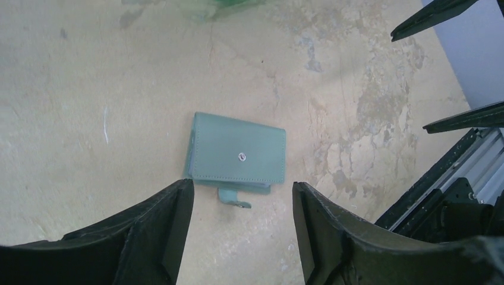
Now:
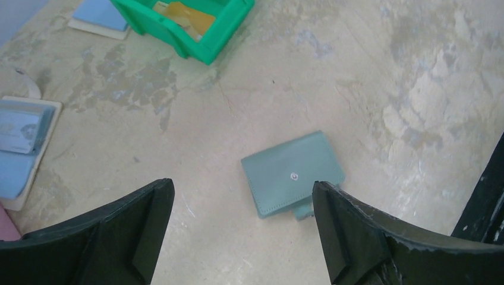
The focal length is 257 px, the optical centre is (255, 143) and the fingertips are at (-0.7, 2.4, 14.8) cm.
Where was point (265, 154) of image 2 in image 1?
[225, 120]
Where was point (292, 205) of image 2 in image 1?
[223, 183]
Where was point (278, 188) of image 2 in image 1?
[221, 160]
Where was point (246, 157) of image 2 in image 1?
[202, 113]
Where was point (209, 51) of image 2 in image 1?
out of view
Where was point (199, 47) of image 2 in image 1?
out of view
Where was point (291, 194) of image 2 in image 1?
[231, 172]
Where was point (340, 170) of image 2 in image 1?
[283, 174]
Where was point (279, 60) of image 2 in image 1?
[277, 47]
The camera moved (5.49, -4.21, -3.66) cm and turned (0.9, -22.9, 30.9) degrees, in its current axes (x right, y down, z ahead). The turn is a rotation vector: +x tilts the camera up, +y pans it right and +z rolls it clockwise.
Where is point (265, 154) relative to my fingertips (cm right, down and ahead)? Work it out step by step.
Match in image 1: (225, 120)
Lens distortion: small
Without the rotation = (225, 120) rotated by (-0.9, 22.9, -30.9) degrees = (318, 115)
Disparity in x = 318 - 265 = 53 px
Pixels from centre = 318 - 255 = 63 px
Depth = (focal length * move right - pixels from centre * move ahead) / disparity = (257 * 5.49 - 63 * (-3.66)) / 53 = (1410.93 - (-230.58)) / 53 = 1641.51 / 53 = 31.0 cm
Right of the camera = (x - centre x) * depth / focal length = (265 - 255) * 31.0 / 257 = 1.2 cm
Down from the camera = (y - centre y) * depth / focal length = (154 - 143) * 31.0 / 257 = 1.3 cm
Offset = (right, down, depth) - fingertips = (1.2, 1.3, 31.0) - (-0.7, 2.4, 14.8) = (1.9, -1.1, 16.2) cm
Between the fingers? no
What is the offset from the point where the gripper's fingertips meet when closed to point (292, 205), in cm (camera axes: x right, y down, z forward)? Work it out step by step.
Match in image 1: (223, 183)
Lens distortion: small
Without the rotation = (223, 183) rotated by (-0.9, 22.9, -30.9) degrees = (351, 172)
Disparity in x = 351 - 292 = 59 px
Pixels from centre = 351 - 255 = 96 px
Depth = (focal length * move right - pixels from centre * move ahead) / disparity = (257 * 5.49 - 96 * (-3.66)) / 59 = (1410.93 - (-351.36)) / 59 = 1762.29 / 59 = 29.9 cm
Right of the camera = (x - centre x) * depth / focal length = (292 - 255) * 29.9 / 257 = 4.3 cm
Down from the camera = (y - centre y) * depth / focal length = (205 - 143) * 29.9 / 257 = 7.2 cm
Offset = (right, down, depth) - fingertips = (4.3, 7.2, 29.9) - (-0.7, 2.4, 14.8) = (5.0, 4.8, 15.1) cm
Between the fingers? no
